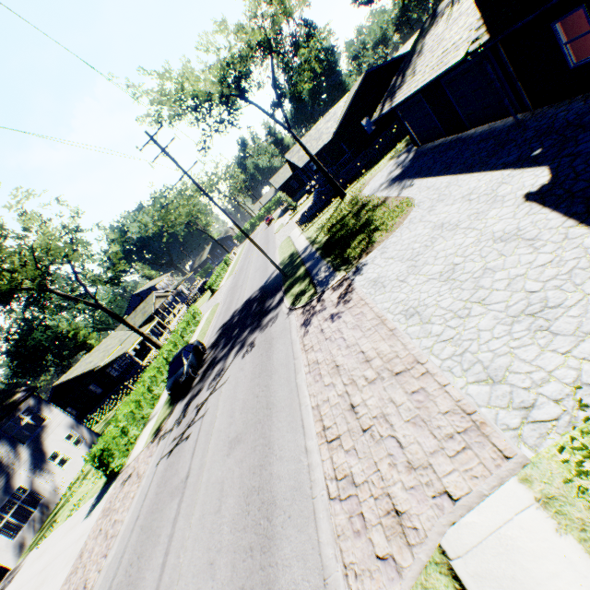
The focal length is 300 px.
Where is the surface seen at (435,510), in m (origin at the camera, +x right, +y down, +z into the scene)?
(2.08, 3.18, 4.36)

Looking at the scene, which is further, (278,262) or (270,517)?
(278,262)

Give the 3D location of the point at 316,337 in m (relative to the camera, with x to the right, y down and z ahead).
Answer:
(0.81, 1.60, 10.98)

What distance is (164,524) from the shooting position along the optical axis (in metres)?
9.33

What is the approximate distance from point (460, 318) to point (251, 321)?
14.3 metres

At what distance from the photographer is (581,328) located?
189 inches

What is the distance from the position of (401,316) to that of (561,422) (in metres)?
4.48

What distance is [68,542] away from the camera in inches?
553

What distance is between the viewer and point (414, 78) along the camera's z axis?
51.8ft

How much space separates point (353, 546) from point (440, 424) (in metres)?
2.47

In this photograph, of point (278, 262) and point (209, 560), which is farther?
point (278, 262)

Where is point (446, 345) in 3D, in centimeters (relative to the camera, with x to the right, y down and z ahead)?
(334, 111, 650)

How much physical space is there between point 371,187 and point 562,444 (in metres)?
21.0

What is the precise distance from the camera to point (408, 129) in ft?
66.9

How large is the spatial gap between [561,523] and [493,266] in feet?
17.6

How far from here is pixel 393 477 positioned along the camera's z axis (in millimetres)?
5172

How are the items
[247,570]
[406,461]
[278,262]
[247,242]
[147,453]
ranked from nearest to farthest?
[406,461] → [247,570] → [147,453] → [278,262] → [247,242]

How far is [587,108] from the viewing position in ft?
30.4

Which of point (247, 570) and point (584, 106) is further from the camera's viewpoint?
point (584, 106)

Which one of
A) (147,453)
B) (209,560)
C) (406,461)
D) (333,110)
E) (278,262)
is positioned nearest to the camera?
(406,461)

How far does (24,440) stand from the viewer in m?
26.2

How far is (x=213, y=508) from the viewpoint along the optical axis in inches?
321

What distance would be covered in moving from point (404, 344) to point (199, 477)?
26.4ft
